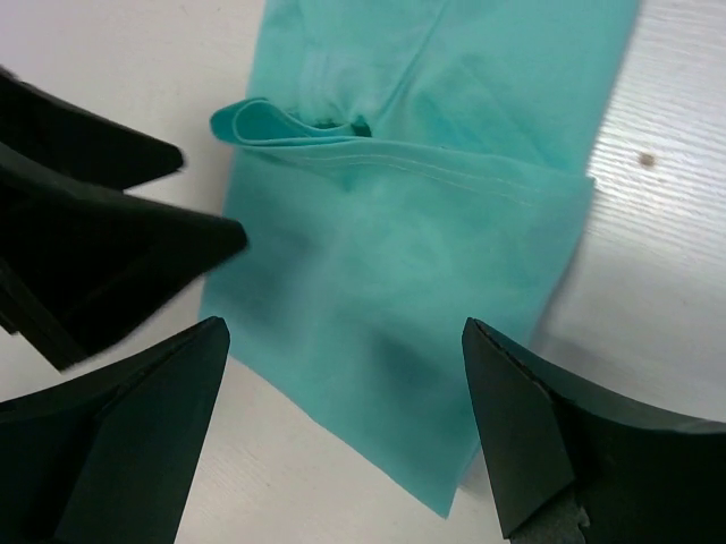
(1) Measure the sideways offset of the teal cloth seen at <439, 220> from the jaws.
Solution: right: 4.5 cm
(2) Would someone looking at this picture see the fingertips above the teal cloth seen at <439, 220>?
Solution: no
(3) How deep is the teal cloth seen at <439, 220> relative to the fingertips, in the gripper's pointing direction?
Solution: 8.9 cm
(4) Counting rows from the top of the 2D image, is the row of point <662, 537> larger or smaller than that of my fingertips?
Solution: larger
